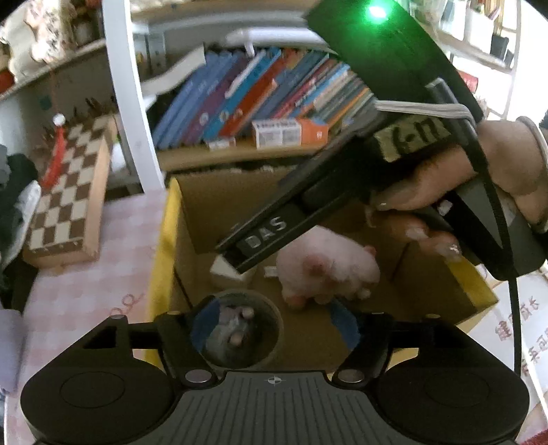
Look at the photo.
- Which one is deeper in the image, the spot at pixel column 418, row 138 or the spot at pixel column 479, row 316? Answer in a sentence.
- Depth comparison of the spot at pixel column 479, row 316 and the spot at pixel column 418, row 138: the farther is the spot at pixel column 479, row 316.
- Report the depth difference of the spot at pixel column 209, row 324 with respect to the spot at pixel column 360, row 369. Answer in a sentence.
- Behind the spot at pixel column 360, row 369, at a greater camera distance, sits the spot at pixel column 209, row 324, by 2.1 in.
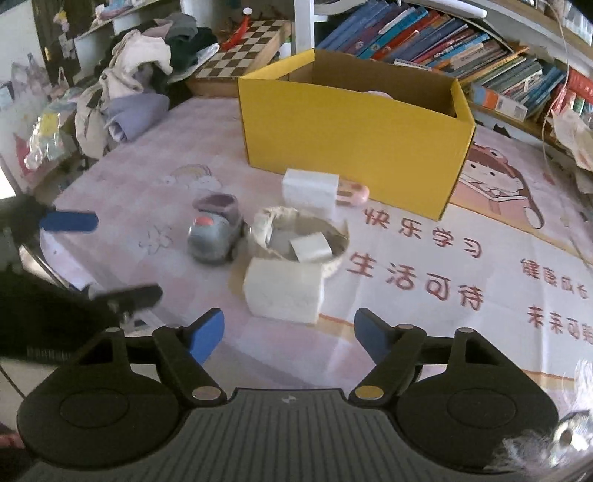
- Which one is deeper in the image, the spot at pixel column 332, row 19 or the spot at pixel column 342, row 96? Answer in a sentence.
- Depth comparison of the spot at pixel column 342, row 96 and the spot at pixel column 332, row 19: the farther is the spot at pixel column 332, row 19.
- Report the depth difference of the spot at pixel column 283, row 142 with respect to the spot at pixel column 387, row 102. Answer in a sentence.
- Behind the spot at pixel column 387, row 102, at a greater camera distance, sits the spot at pixel column 283, row 142, by 3.3 in.
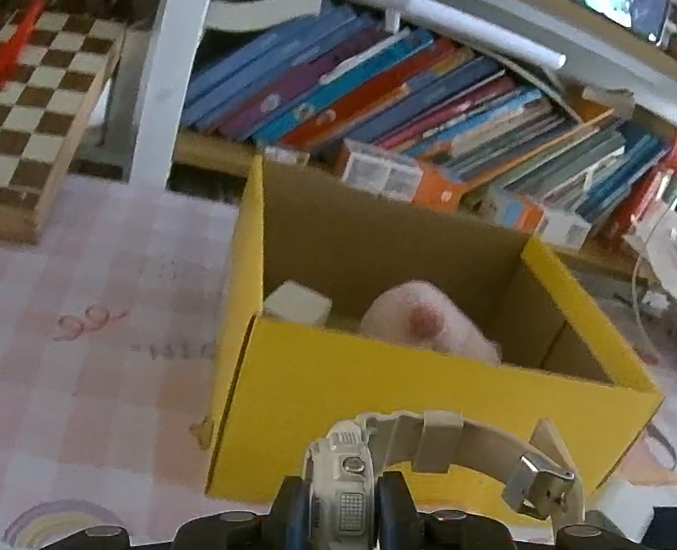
- Which one is deeper in the image, the spot at pixel column 374, row 80 or the spot at pixel column 300, row 349? Answer in a sentence.
- Depth comparison of the spot at pixel column 300, row 349 and the spot at pixel column 374, row 80: the farther is the spot at pixel column 374, row 80.
- Report the depth difference of the spot at pixel column 283, row 189 with respect to the spot at pixel column 216, row 397. Answer in a sentence.
- Behind the spot at pixel column 216, row 397, at a greater camera distance, sits the spot at pixel column 283, row 189, by 4.1 in.
